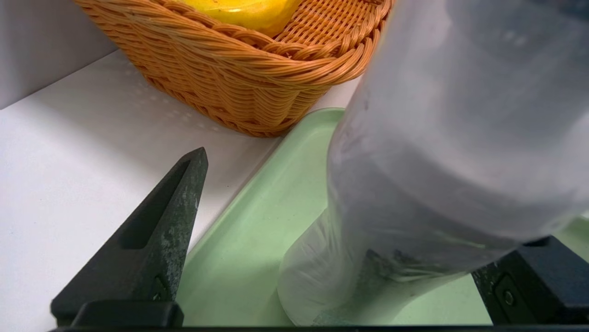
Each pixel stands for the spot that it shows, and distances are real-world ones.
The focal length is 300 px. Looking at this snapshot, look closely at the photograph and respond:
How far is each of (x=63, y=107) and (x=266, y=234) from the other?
0.166 meters

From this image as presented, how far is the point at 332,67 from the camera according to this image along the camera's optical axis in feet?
0.395

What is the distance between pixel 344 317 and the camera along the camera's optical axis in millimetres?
95

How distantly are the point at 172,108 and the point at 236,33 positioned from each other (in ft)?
0.368

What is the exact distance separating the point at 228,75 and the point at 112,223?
0.325 ft

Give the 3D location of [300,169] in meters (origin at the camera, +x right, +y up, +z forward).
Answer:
(0.004, -0.001, 0.189)

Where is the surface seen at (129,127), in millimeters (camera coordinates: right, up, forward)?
(-109, 27, 196)

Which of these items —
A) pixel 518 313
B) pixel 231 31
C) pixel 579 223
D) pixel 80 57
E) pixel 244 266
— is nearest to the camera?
pixel 518 313

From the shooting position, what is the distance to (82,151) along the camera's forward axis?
18.1 cm

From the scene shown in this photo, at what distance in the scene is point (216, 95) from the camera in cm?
17.3

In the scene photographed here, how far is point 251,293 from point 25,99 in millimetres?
203

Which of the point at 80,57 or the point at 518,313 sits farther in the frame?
the point at 80,57

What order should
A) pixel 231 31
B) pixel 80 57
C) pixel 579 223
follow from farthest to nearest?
pixel 80 57, pixel 579 223, pixel 231 31

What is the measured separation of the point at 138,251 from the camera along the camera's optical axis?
0.235ft

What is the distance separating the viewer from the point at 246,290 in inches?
5.57

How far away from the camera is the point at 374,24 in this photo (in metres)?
0.143

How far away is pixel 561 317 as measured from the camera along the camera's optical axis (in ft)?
0.203

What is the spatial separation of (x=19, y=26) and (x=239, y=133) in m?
0.145

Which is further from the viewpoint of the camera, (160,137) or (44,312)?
(160,137)

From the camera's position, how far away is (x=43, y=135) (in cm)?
18.4

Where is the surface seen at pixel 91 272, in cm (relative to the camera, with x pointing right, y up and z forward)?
(-4.6, -2.4, 6.6)

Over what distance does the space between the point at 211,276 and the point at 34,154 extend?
135 millimetres

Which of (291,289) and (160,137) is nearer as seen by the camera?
(291,289)
